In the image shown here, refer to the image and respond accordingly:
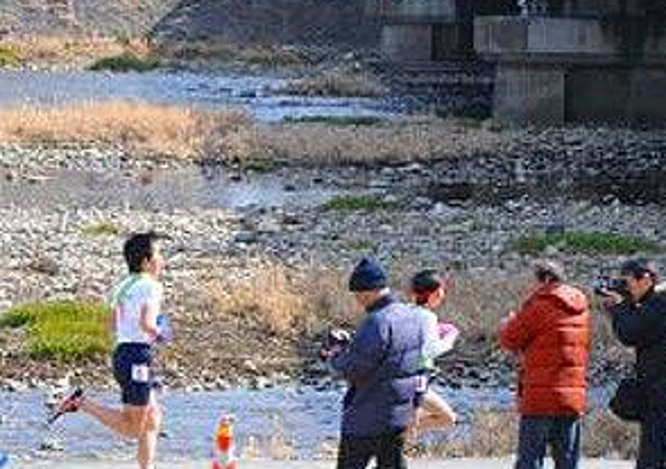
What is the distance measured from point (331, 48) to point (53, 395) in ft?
184

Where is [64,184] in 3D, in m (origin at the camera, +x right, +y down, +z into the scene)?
(-3.82, -0.71, 42.26)

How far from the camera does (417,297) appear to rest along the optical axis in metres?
16.4

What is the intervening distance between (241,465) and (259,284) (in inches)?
422

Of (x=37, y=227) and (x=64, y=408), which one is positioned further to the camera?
(x=37, y=227)

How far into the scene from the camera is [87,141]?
4860 cm

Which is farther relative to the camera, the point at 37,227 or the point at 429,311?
the point at 37,227

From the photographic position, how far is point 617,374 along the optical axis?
24622 mm

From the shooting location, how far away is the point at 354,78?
221 ft

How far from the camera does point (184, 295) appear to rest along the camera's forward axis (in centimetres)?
2875

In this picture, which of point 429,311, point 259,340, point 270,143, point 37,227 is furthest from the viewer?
point 270,143

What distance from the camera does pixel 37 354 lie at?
24916 mm

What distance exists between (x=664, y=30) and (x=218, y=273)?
2442 centimetres

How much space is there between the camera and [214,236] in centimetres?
3460

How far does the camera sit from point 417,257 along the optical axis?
106 ft

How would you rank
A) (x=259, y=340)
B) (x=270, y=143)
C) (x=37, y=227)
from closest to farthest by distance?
(x=259, y=340) → (x=37, y=227) → (x=270, y=143)

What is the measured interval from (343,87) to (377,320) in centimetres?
4947

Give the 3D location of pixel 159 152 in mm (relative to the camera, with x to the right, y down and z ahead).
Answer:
(-2738, -1290, 46814)

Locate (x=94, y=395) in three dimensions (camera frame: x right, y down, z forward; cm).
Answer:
(-188, 127, 2342)

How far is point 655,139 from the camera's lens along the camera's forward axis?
50.5 metres

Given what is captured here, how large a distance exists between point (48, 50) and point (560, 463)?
57884 millimetres

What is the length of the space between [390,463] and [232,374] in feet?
30.8

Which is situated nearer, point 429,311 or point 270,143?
point 429,311
